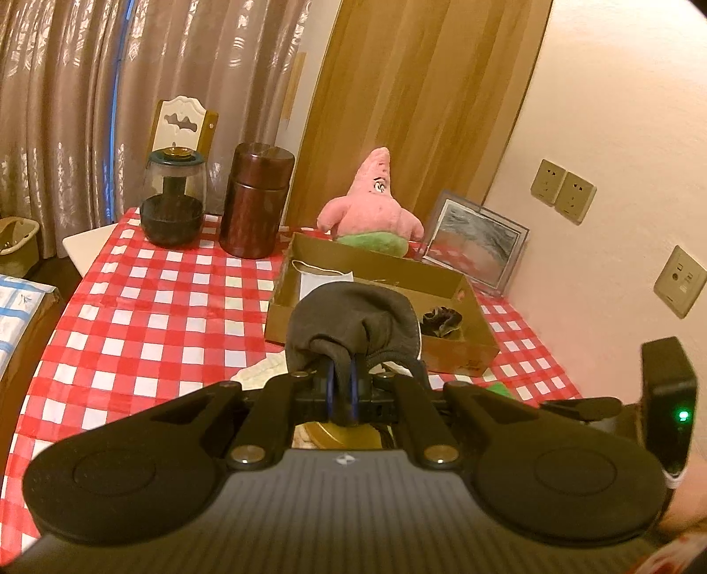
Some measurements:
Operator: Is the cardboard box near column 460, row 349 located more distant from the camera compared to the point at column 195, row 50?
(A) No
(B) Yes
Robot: (A) No
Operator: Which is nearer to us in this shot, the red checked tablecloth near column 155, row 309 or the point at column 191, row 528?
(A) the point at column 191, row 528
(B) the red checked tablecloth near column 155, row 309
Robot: (A) the point at column 191, row 528
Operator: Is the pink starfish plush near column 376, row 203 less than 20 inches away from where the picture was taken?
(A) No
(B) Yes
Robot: (A) No
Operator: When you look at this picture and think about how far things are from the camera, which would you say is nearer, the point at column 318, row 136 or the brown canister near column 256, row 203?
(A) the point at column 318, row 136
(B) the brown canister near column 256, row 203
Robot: (B) the brown canister near column 256, row 203
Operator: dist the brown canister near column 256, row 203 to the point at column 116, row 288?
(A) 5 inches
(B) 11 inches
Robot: (B) 11 inches
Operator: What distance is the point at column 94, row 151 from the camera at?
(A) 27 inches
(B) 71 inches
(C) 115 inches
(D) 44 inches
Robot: (D) 44 inches
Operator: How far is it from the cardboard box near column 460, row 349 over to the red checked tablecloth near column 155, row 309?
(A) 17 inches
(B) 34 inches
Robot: (A) 17 inches
